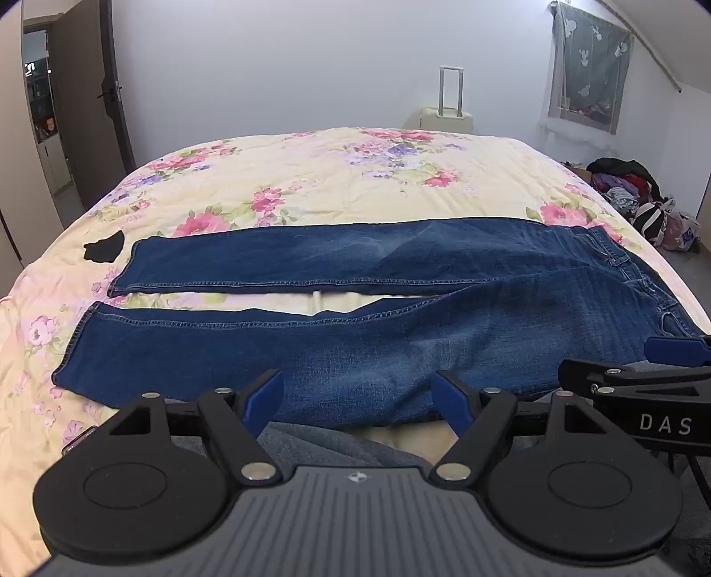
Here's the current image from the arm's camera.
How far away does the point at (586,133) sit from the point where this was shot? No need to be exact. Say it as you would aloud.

two hundred five centimetres

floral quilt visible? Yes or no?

yes

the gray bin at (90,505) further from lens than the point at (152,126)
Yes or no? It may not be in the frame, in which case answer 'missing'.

missing

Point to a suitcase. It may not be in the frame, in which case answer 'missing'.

(449,116)

